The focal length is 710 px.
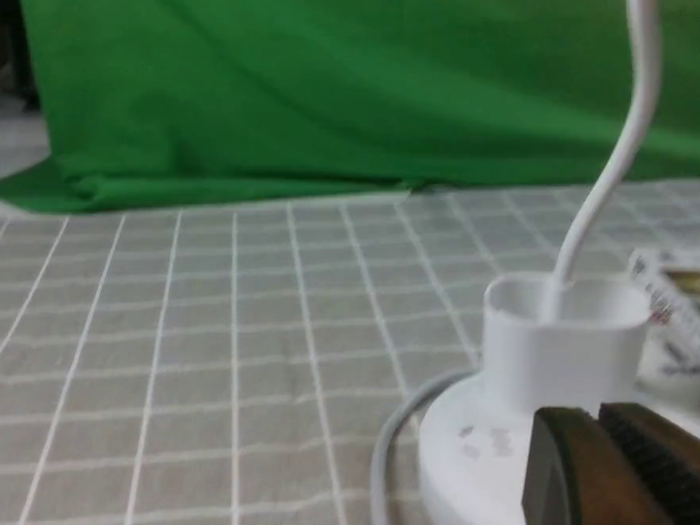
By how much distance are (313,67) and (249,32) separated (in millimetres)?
62

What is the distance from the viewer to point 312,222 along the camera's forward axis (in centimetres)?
59.8

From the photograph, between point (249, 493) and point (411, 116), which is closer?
point (249, 493)

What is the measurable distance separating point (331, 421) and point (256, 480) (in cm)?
5.5

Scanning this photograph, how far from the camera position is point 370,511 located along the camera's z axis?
31.8 centimetres

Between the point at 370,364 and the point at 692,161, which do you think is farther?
the point at 692,161

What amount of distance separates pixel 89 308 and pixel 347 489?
245 mm

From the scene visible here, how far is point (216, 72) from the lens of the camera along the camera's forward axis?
63.2 centimetres

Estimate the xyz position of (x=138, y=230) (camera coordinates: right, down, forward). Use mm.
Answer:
(-175, -27, 589)

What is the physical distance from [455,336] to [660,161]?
13.24 inches

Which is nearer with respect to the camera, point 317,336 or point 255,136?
point 317,336

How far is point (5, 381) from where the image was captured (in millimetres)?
411

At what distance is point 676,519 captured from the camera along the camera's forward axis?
91mm

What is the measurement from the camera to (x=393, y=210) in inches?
24.33

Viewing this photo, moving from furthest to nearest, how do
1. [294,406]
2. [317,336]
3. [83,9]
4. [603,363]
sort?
[83,9] > [317,336] > [294,406] > [603,363]

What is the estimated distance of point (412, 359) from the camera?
0.429 metres

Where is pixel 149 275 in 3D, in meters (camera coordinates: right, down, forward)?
(-0.149, 0.009, 0.525)

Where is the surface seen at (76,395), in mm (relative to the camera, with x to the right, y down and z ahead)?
(-155, 76, 399)

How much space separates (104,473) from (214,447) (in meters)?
0.054

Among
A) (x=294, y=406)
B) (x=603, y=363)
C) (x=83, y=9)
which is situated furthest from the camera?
(x=83, y=9)

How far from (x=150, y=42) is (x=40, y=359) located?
0.314 meters

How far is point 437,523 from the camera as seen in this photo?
0.306 meters

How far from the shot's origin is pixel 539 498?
112 mm
